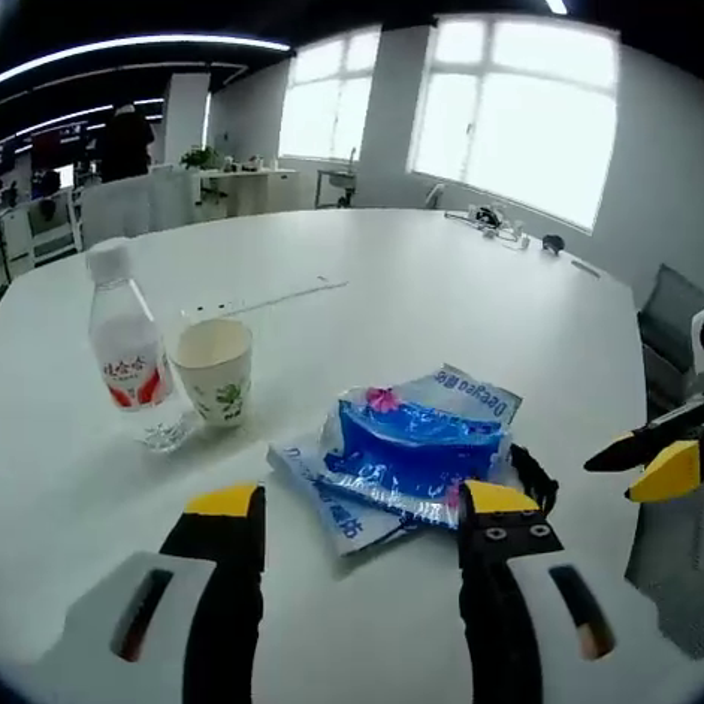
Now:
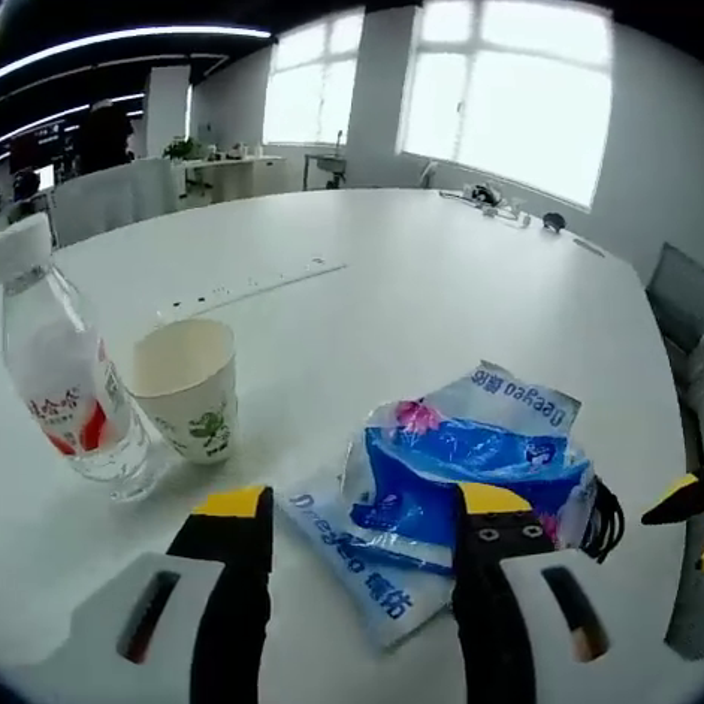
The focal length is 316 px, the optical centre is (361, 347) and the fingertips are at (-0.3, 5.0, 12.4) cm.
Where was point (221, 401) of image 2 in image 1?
[240, 379]
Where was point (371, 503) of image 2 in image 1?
[340, 454]
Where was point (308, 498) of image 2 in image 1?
[296, 451]
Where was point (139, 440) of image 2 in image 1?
[177, 402]
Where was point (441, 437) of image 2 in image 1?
[401, 416]
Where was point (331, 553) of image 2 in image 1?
[308, 487]
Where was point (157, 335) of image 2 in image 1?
[193, 329]
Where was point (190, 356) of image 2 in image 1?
[218, 344]
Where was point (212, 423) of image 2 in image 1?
[232, 393]
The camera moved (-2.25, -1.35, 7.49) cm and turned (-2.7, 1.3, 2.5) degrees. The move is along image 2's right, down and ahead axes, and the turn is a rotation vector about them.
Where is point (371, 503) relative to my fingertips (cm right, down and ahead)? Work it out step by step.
Same point in image 1: (340, 454)
Lens distortion: too large to triangulate
Estimated depth ~ 15.6 cm
Right of the camera ~ 0.5 cm
Down from the camera ~ 8.4 cm
From the fingertips = (right, down, depth) - fingertips = (0.5, 8.4, 15.6) - (-0.3, 5.0, 12.4) = (0.8, 3.4, 3.2) cm
Would the fingertips close on that exact spot? no
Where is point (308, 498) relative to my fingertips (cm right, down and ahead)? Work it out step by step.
Same point in image 1: (296, 451)
Lens distortion: too large to triangulate
Estimated depth ~ 16.4 cm
Right of the camera ~ -3.0 cm
Down from the camera ~ 8.6 cm
From the fingertips = (right, down, depth) - fingertips = (-3.0, 8.6, 16.4) - (-0.3, 5.0, 12.4) = (-2.7, 3.6, 4.0) cm
Would the fingertips close on that exact spot? no
